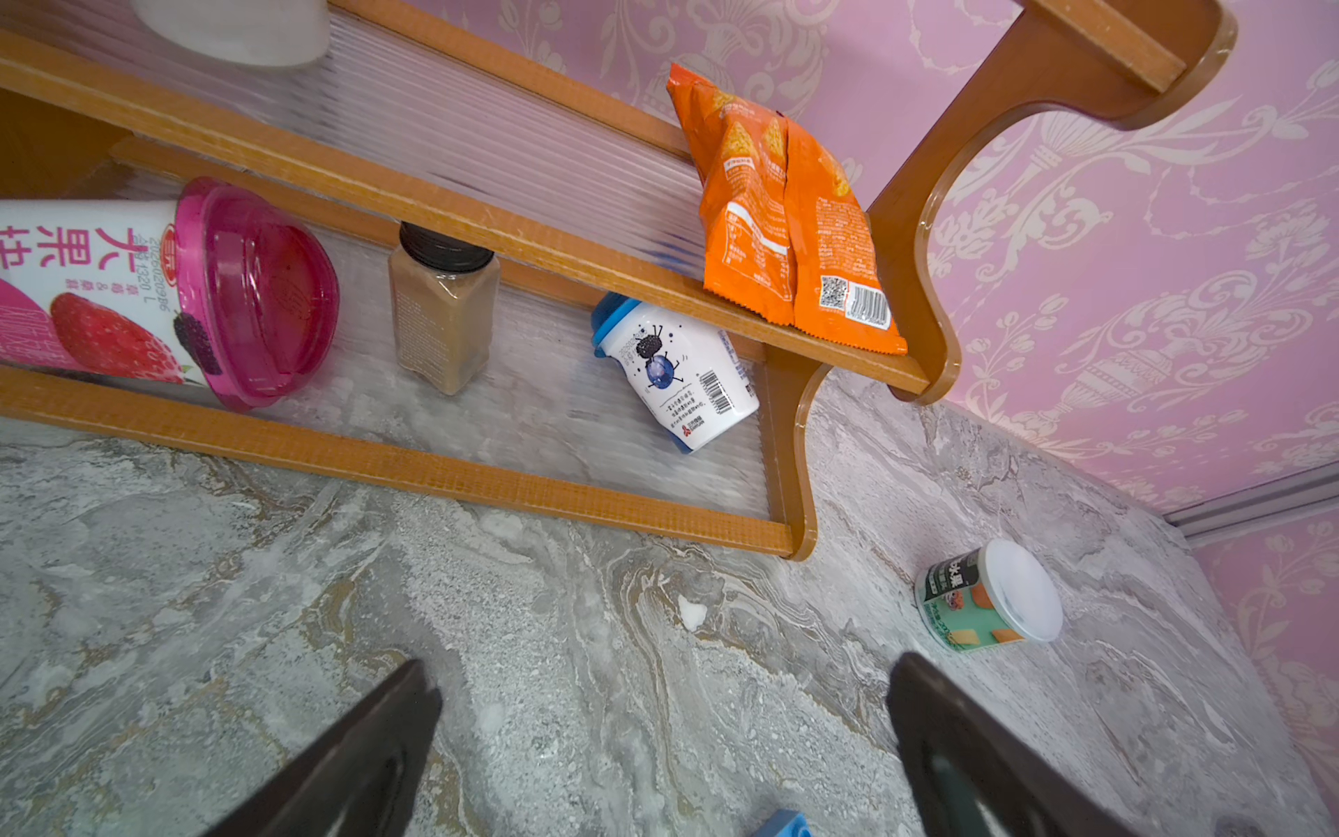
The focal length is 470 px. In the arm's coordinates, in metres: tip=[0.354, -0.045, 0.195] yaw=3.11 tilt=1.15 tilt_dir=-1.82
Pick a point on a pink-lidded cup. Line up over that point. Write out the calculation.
Pink-lidded cup: pixel (188, 289)
Where the gripper would land: (503, 736)
Error right in the picture ≈ -0.168 m
Error up in the picture ≈ 0.137 m
Picture right, in the arm's axes = (cos(yaw), sin(yaw)) = (cos(3.11), sin(3.11)) = (-1.000, 0.032)
Picture up, in the arm's axes = (-sin(yaw), cos(yaw)) = (-0.032, -1.000)
Move = error right × picture right + error up × picture up = -0.168 × (-1.000, 0.032) + 0.137 × (-0.032, -1.000) = (0.164, -0.142) m
Goal = tip + move = (0.354, -0.045) + (0.164, -0.142) = (0.518, -0.187) m
Distance to move = √(0.164² + (-0.142)²) = 0.217 m
Already lined up (within 0.02 m)? 0.217 ≥ 0.02, so no
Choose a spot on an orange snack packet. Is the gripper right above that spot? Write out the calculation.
Orange snack packet: pixel (732, 129)
Where the gripper would land: (503, 736)
Error right in the picture ≈ 0.028 m
Error up in the picture ≈ 0.216 m
Picture right, in the arm's axes = (cos(yaw), sin(yaw)) = (cos(3.11), sin(3.11)) = (-1.000, 0.032)
Picture up, in the arm's axes = (-sin(yaw), cos(yaw)) = (-0.032, -1.000)
Move = error right × picture right + error up × picture up = 0.028 × (-1.000, 0.032) + 0.216 × (-0.032, -1.000) = (-0.035, -0.215) m
Goal = tip + move = (0.354, -0.045) + (-0.035, -0.215) = (0.319, -0.260) m
Distance to move = √((-0.035)² + (-0.215)²) = 0.218 m
Lined up (within 0.02 m)? 0.218 ≥ 0.02, so no
